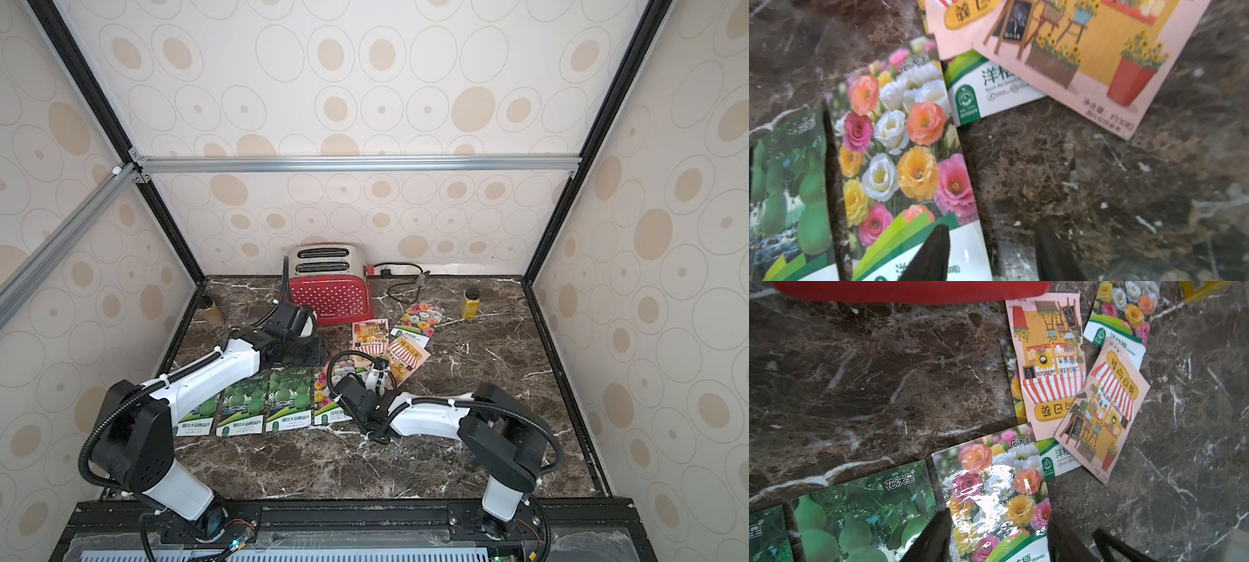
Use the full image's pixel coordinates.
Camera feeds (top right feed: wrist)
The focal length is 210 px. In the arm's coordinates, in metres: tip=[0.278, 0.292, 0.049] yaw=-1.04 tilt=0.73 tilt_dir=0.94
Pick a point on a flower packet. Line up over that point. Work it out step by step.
Flower packet: at (896, 154)
Where the gripper would land: (1012, 214)
Offset right in the picture ~ -0.090 m
Offset up in the picture ~ 0.035 m
Picture right, in the arm's axes = (cos(yaw), sin(yaw)) = (cos(-1.04), sin(-1.04)) = (0.506, -0.862)
Picture up, in the arm's axes = (-sin(yaw), cos(yaw)) = (0.862, 0.506)
Move = offset right * picture right + offset up * picture up = -0.090 * (0.506, -0.862) + 0.035 * (0.862, 0.506) = (-0.015, 0.095) m
Goal = tip + move = (0.278, 0.292) + (-0.015, 0.095) = (0.263, 0.387) m
Length of the move = sqrt((-0.015)**2 + 0.095**2) = 0.096 m
Lined up to begin with (within 0.02 m)? 0.096 >= 0.02, so no
